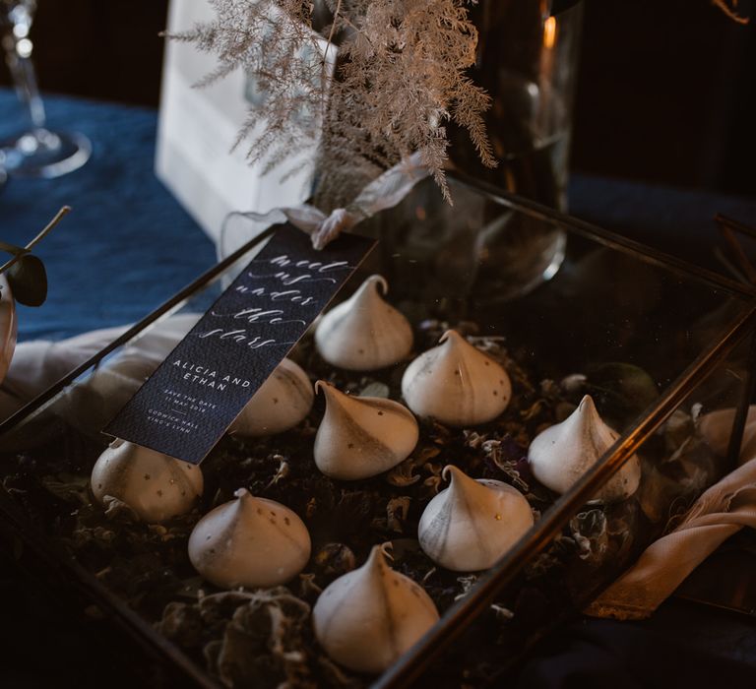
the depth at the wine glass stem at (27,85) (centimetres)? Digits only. 93.5
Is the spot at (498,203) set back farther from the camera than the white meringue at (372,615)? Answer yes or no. Yes.
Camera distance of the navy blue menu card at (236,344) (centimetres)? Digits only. 61.5
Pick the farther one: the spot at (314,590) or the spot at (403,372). spot at (403,372)
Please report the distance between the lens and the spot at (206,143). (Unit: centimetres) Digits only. 85.9
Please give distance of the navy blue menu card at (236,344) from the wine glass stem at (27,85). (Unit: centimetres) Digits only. 39.5
